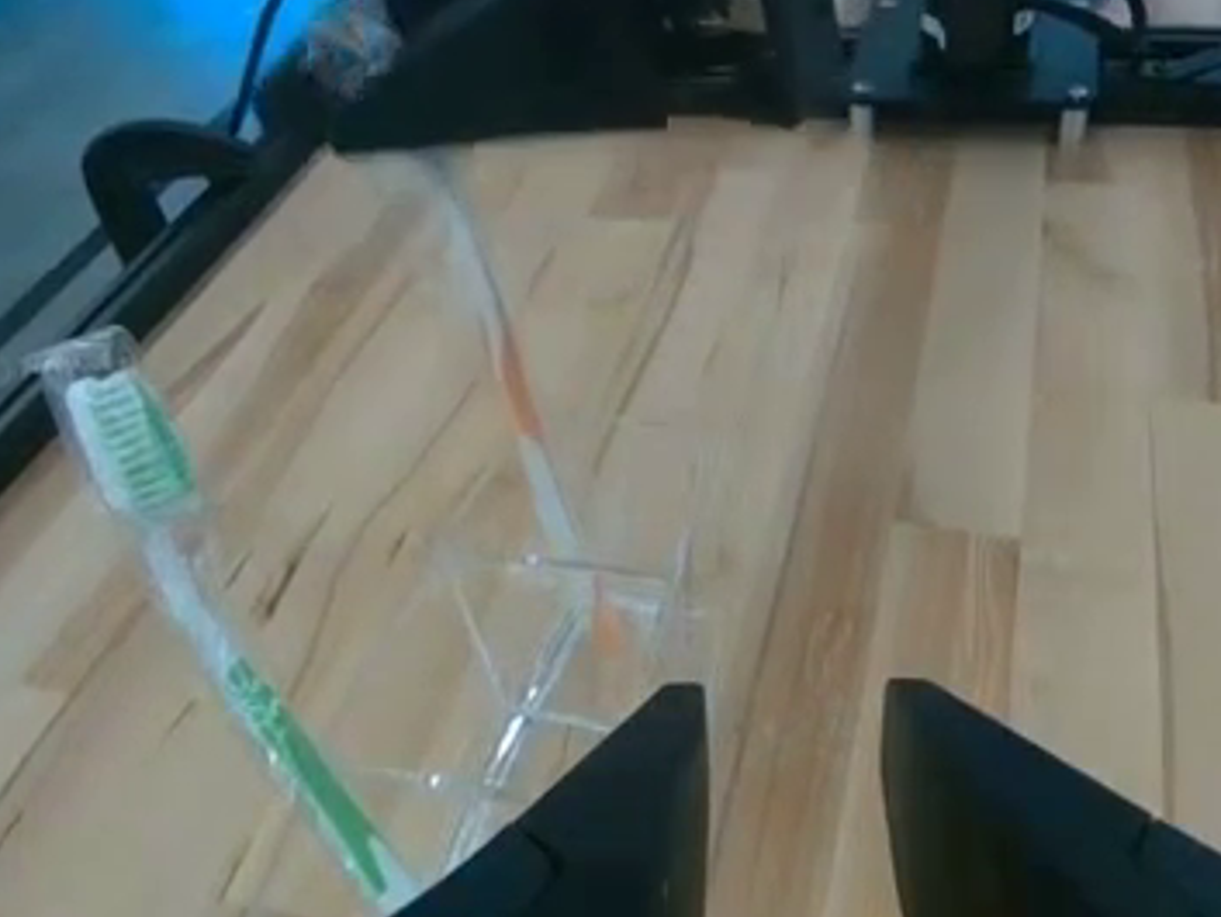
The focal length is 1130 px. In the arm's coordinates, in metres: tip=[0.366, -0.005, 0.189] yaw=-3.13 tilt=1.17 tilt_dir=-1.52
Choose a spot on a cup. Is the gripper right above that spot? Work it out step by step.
Cup: pixel (541, 662)
Spot straight below the gripper: below the image
Gap right in the image ≈ -0.082 m
Gap up in the image ≈ 0.170 m
Image right, in the arm's axes = (cos(yaw), sin(yaw)) = (cos(-3.13), sin(-3.13)) = (-1.000, -0.012)
Image up, in the arm's axes = (-sin(yaw), cos(yaw)) = (0.012, -1.000)
Move = gap right × image right + gap up × image up = -0.082 × (-1.000, -0.012) + 0.170 × (0.012, -1.000) = (0.084, -0.169) m
Target = tip + move = (0.366, -0.005) + (0.084, -0.169) = (0.450, -0.174) m
Distance to move = √(0.084² + (-0.169)²) = 0.189 m
Lined up (within 0.02 m)? 0.189 ≥ 0.02, so no
